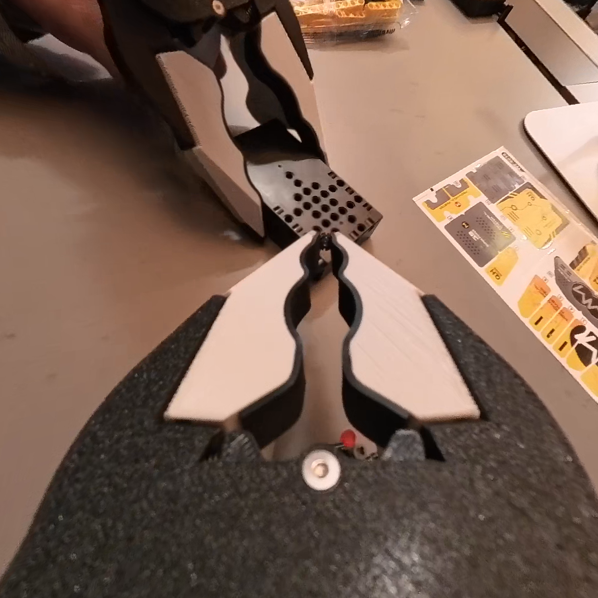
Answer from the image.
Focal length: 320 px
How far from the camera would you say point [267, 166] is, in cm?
20.0
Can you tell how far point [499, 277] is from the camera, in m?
0.224
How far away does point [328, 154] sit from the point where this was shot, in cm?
24.3
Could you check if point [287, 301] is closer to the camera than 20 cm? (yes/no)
yes
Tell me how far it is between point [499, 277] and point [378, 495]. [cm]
22.6
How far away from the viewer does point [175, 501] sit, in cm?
5.4
